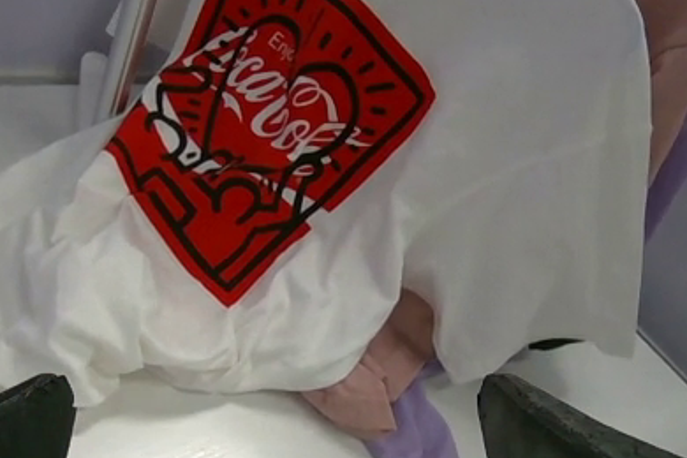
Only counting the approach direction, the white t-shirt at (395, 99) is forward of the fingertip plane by 37.8 centimeters.
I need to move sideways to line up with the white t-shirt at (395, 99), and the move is 8.0 centimeters to the right.
